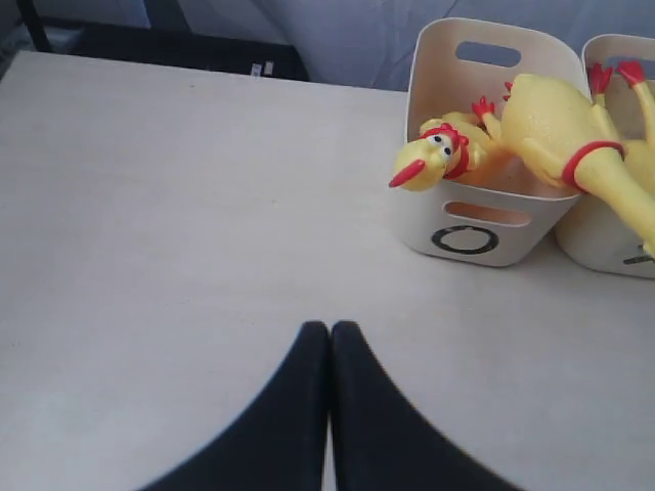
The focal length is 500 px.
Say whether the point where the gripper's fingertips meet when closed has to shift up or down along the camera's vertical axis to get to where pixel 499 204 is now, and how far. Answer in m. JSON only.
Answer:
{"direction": "up", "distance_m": 0.048}

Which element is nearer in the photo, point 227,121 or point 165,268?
point 165,268

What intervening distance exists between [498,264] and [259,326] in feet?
0.879

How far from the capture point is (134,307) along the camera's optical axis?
0.512 m

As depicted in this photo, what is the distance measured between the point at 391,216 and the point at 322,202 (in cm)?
8.3

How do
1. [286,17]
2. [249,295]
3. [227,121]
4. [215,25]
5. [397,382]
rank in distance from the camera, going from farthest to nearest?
1. [215,25]
2. [286,17]
3. [227,121]
4. [249,295]
5. [397,382]

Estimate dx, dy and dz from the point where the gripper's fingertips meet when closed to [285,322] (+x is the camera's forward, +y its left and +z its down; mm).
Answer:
(392, 43, 70)

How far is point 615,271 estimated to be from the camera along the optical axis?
55.4 cm

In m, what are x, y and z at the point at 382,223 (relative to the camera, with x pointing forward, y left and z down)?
(0.585, -0.066, 0.001)

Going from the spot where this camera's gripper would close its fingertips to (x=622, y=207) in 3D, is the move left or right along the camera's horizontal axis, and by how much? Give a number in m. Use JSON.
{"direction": "right", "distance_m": 0.220}

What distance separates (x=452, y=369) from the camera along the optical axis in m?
0.494

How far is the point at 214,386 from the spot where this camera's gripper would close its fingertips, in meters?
0.388

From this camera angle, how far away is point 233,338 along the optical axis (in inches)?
19.67

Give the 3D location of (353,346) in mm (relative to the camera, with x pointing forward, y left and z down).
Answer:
(102, -6, 25)

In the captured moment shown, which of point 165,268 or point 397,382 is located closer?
point 397,382

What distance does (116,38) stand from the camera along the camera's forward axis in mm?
1005

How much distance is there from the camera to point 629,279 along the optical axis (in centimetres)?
56.2

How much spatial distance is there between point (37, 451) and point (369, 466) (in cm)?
47.9

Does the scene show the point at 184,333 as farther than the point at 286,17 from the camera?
No

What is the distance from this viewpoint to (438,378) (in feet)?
1.604

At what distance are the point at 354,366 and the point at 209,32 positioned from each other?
1.027 metres

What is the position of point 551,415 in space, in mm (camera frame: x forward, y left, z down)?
(475, -210, 181)

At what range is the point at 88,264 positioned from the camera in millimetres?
535

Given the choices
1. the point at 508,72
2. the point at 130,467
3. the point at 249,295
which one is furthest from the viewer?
the point at 508,72

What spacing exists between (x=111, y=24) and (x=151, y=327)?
779 mm

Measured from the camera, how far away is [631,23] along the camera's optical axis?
0.733 meters

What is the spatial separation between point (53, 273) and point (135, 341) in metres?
0.121
